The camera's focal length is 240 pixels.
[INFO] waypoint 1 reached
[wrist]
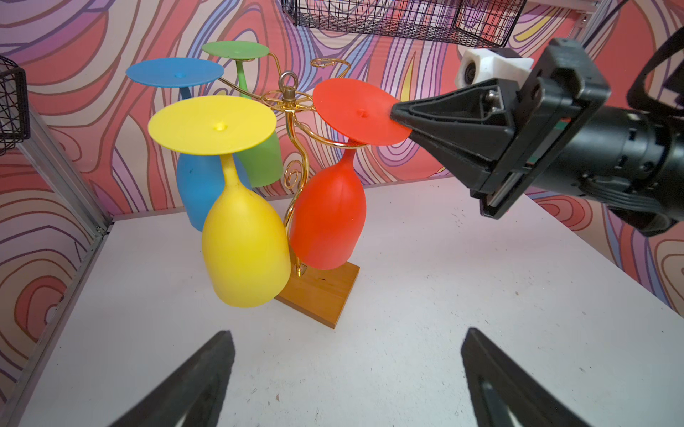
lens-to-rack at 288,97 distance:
0.251 metres.
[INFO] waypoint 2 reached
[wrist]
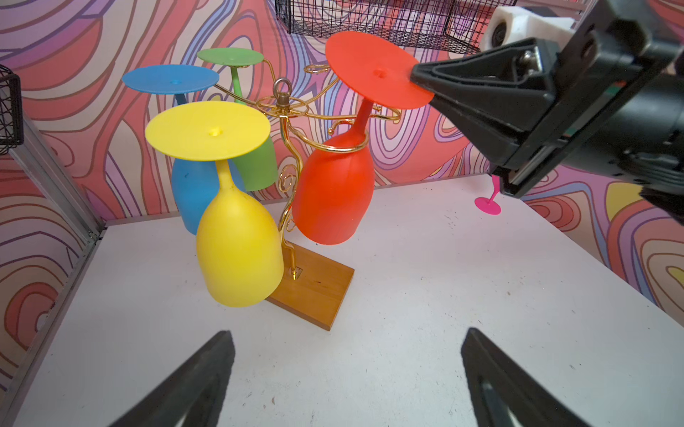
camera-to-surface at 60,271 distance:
0.467 metres.
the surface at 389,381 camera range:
0.367 metres.
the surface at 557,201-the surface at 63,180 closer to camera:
The surface at 63,180.
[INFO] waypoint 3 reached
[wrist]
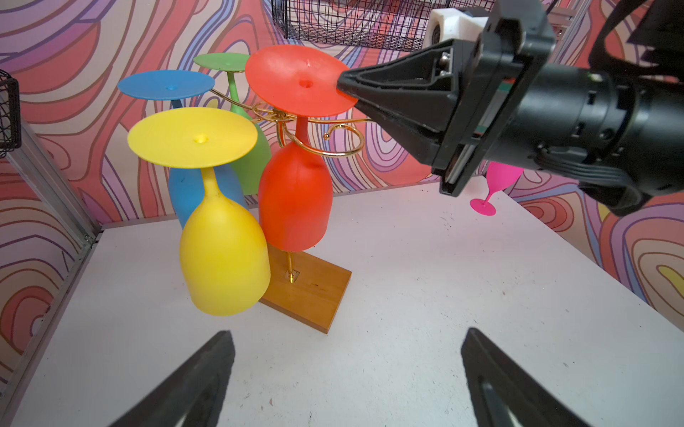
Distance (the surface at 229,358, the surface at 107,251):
0.586 metres.
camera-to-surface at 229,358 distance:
0.094 metres.
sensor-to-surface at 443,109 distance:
0.131 metres.
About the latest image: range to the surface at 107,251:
0.485 metres.
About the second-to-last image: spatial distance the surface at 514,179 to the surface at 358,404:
0.346 metres.
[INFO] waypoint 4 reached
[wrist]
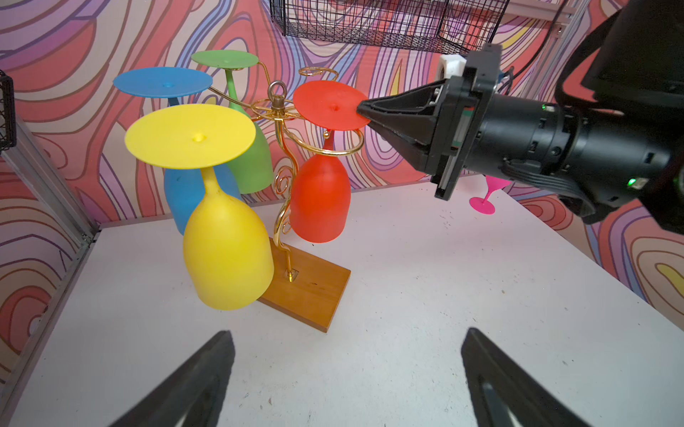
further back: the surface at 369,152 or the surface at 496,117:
The surface at 369,152.
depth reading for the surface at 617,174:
0.149 metres.
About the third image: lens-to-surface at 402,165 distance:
0.769 metres.
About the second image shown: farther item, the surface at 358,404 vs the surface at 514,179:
The surface at 358,404.
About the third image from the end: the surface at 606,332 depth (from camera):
0.462 metres.
